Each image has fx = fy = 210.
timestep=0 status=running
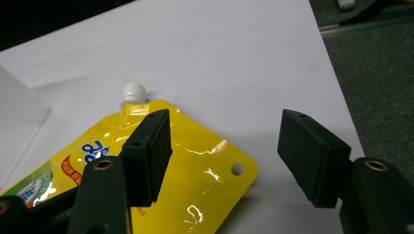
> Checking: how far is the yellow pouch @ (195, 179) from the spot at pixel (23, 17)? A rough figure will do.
about 1638 mm
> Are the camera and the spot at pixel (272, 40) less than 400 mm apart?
yep
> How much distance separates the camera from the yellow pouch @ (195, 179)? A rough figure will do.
about 135 mm
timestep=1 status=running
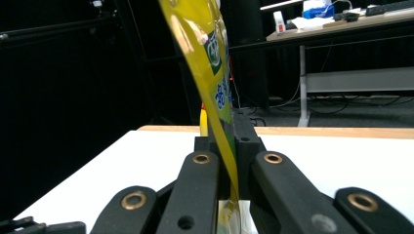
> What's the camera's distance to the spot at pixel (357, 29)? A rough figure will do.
about 916 mm
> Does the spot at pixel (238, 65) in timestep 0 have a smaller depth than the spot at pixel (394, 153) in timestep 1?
yep
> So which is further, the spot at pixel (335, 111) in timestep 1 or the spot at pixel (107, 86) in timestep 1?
the spot at pixel (335, 111) in timestep 1
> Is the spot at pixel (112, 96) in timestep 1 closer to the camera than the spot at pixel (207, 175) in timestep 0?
nope
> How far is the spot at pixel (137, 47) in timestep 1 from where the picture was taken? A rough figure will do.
about 1453 mm
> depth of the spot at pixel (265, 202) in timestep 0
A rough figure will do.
about 121 mm
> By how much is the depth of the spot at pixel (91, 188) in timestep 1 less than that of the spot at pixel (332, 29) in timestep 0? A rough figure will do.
649 mm
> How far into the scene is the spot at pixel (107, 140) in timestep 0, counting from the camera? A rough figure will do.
about 178 mm
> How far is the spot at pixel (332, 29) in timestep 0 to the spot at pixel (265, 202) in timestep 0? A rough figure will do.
about 1274 mm
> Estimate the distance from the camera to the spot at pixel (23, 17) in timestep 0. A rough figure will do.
about 1223 mm
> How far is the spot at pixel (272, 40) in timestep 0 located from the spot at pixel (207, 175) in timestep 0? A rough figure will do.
about 140 mm
